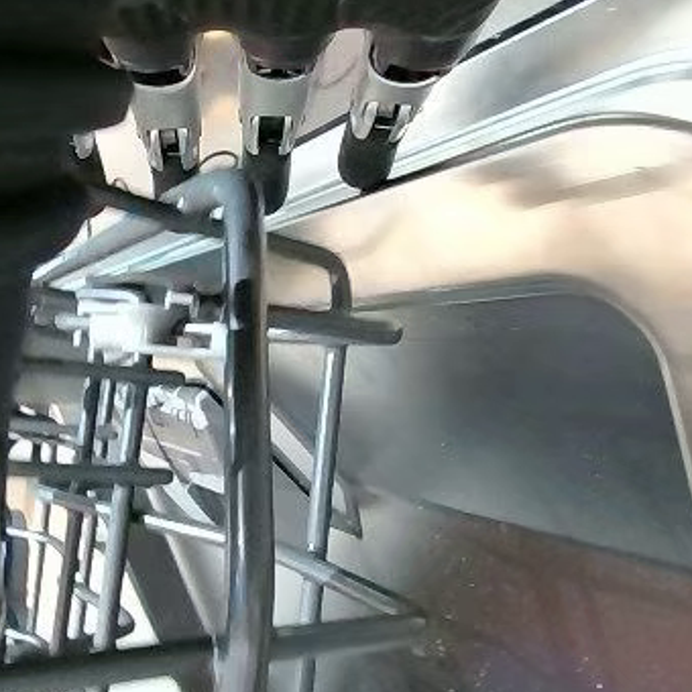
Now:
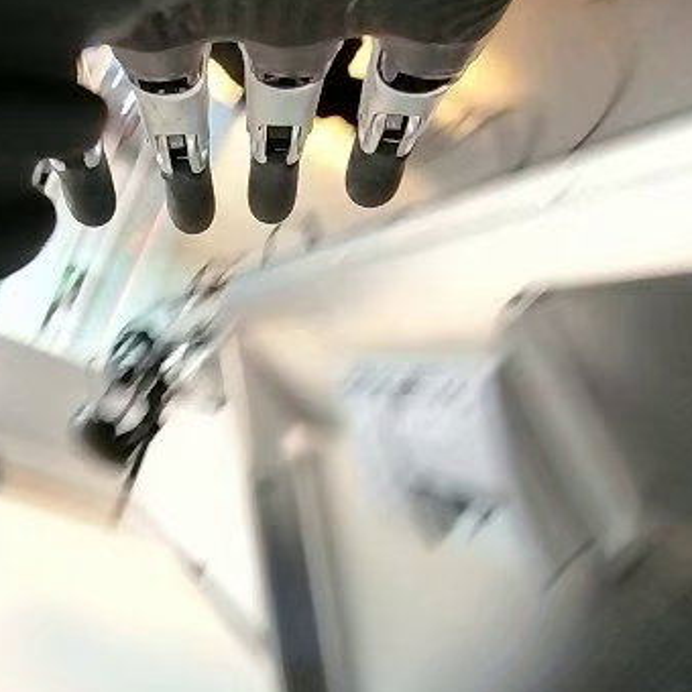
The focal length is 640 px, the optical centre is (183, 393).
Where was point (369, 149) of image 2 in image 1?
on the gripper
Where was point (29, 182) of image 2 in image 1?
on the gripper
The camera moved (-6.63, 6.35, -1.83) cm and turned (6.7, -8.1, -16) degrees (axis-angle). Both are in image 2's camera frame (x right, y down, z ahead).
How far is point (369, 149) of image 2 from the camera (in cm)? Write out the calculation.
Same point in image 1: it moves with the camera, so can't triangulate
Depth by eye ~ 15.3 cm
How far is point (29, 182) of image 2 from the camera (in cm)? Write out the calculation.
Same point in image 1: it moves with the camera, so can't triangulate
Depth by eye ~ 7.2 cm
